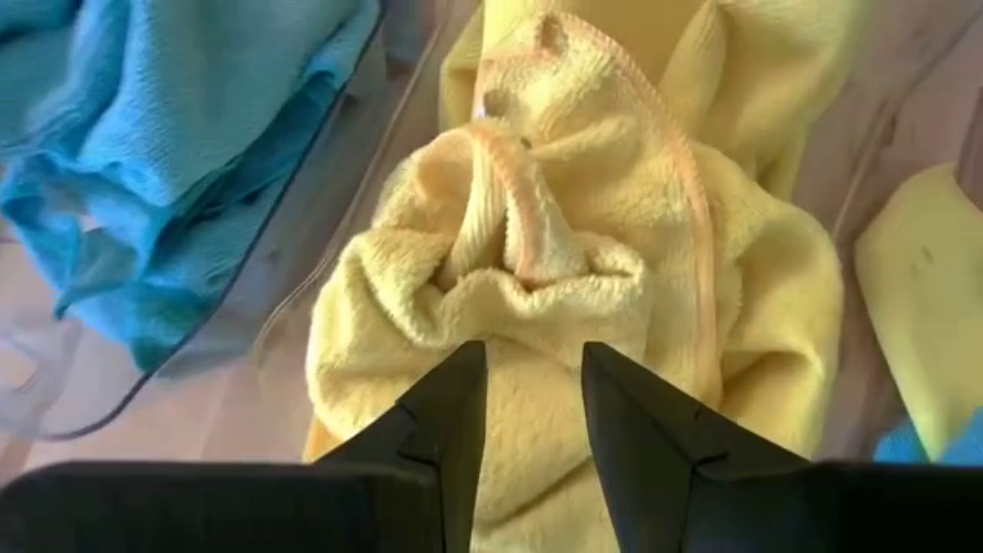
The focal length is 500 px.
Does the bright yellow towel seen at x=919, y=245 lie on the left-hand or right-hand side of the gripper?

right

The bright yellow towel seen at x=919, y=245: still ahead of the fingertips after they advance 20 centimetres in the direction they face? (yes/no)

no

